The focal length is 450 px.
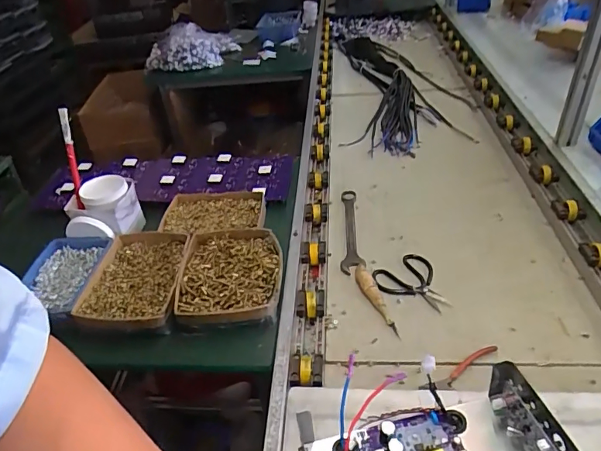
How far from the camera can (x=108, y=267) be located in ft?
2.83

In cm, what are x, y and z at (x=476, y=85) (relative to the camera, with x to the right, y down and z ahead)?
(68.4, -54.4, 178.2)

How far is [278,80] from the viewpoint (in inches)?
80.37

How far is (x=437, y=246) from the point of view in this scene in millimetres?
1066

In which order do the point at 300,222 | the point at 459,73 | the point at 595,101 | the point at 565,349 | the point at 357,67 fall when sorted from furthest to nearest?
the point at 357,67, the point at 459,73, the point at 595,101, the point at 300,222, the point at 565,349

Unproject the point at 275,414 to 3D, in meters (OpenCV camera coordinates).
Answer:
(-0.036, 0.266, 0.638)

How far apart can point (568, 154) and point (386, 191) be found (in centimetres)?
47.9

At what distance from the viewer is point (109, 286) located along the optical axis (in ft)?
2.72

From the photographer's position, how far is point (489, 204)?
1188 millimetres

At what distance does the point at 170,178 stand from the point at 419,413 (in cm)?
85.2

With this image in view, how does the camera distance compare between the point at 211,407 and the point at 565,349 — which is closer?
the point at 565,349

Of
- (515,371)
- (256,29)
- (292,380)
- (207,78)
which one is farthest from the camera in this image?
(256,29)

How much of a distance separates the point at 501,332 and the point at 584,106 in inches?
27.59

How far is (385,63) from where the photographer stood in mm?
2392

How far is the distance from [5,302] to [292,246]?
63.6 centimetres

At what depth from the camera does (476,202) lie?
1.20 meters

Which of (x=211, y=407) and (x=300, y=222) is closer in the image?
(x=300, y=222)

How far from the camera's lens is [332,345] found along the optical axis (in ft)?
2.70

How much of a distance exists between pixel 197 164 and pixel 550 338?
0.88m

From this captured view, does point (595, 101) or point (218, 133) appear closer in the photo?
point (595, 101)

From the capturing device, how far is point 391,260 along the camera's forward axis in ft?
3.33

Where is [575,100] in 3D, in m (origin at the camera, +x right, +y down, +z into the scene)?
(0.694, -0.317, 1.167)

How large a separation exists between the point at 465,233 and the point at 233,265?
58.5 centimetres
